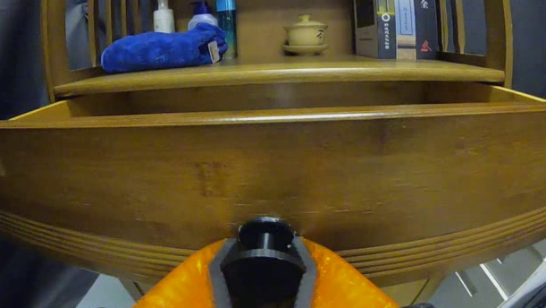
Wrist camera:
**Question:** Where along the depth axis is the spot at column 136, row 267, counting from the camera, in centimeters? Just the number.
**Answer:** 17.3

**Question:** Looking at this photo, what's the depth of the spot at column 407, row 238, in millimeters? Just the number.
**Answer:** 157

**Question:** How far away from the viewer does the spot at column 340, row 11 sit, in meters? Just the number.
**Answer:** 0.566

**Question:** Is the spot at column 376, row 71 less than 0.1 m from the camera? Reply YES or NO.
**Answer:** NO.

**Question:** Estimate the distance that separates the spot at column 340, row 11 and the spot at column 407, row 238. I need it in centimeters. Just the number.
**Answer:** 58.9

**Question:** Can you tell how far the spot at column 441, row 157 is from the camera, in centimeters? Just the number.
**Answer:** 13.6

